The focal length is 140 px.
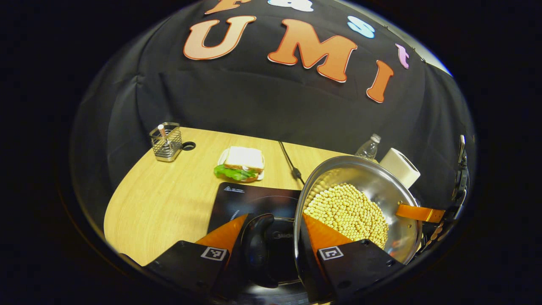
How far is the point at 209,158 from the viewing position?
42.1 centimetres

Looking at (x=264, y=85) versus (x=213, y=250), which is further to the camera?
(x=264, y=85)

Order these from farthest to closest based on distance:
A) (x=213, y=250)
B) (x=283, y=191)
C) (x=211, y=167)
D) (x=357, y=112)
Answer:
(x=357, y=112) → (x=211, y=167) → (x=283, y=191) → (x=213, y=250)

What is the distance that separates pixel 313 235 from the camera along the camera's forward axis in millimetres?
91

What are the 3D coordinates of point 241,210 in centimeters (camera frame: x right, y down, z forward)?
(-5.7, 12.9, 24.3)

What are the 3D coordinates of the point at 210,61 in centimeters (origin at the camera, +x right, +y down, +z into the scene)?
(-25.6, -44.2, 40.4)

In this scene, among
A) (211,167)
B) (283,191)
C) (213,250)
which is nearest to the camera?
(213,250)

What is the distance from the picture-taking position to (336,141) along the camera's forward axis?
2.247ft

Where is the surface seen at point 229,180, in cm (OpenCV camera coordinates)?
(-11.6, 8.6, 36.2)

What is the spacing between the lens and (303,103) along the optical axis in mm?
544

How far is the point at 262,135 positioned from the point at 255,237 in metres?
0.588

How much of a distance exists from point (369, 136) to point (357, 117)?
0.197 meters

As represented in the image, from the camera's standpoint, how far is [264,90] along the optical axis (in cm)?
50.5

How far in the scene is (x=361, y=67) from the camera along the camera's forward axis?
1.306 feet

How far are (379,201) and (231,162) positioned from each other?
1.263 feet

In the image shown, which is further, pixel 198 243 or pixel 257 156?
pixel 257 156

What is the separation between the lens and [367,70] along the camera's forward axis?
16.01 inches

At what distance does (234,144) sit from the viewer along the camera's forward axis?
0.533 m

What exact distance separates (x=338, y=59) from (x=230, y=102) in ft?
1.754

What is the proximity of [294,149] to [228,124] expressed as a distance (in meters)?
0.340

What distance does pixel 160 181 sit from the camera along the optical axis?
0.916ft

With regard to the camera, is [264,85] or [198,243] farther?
[264,85]

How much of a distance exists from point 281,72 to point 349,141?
1.828ft
